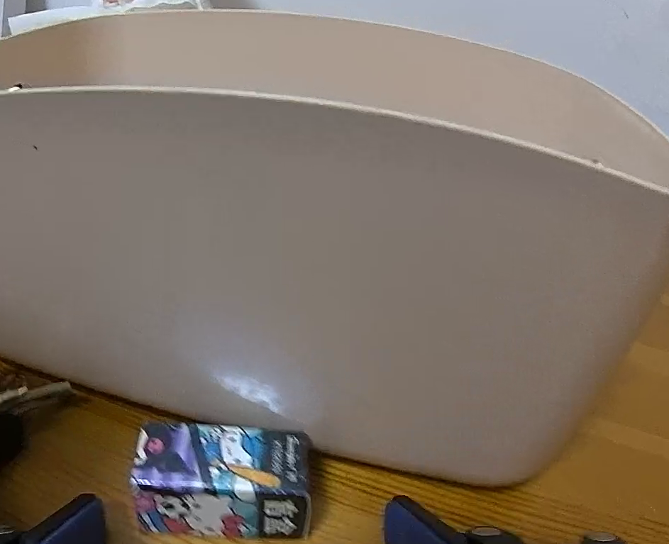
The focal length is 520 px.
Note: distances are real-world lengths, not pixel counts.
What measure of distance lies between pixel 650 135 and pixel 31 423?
24.7cm

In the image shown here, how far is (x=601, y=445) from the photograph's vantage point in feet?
0.628

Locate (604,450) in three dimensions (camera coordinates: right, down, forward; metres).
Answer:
(0.114, 0.066, 0.190)

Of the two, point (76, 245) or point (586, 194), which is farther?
point (76, 245)

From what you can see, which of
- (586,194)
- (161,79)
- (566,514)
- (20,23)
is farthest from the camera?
(20,23)

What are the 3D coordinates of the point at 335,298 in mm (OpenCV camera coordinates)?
(0, 6, 122)

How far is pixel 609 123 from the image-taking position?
0.666 ft

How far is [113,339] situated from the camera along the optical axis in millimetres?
147

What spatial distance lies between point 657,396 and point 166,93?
0.248 metres

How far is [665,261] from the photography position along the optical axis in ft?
0.345

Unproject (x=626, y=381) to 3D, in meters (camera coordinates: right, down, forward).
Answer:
(0.146, 0.045, 0.230)

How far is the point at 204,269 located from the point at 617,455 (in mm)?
177

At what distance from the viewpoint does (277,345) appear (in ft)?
0.442

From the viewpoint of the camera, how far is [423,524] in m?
0.108

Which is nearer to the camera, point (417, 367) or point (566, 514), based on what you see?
point (417, 367)

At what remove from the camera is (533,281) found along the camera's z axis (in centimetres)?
10.9

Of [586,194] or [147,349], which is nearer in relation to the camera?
[586,194]

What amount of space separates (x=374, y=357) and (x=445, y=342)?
1.9 cm

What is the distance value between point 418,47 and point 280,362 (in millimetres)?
207

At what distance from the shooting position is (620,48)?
1.572ft

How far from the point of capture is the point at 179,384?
6.01 inches

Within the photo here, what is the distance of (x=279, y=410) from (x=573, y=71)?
52.6cm

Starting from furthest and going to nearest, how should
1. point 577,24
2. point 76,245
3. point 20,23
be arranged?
point 577,24 → point 20,23 → point 76,245
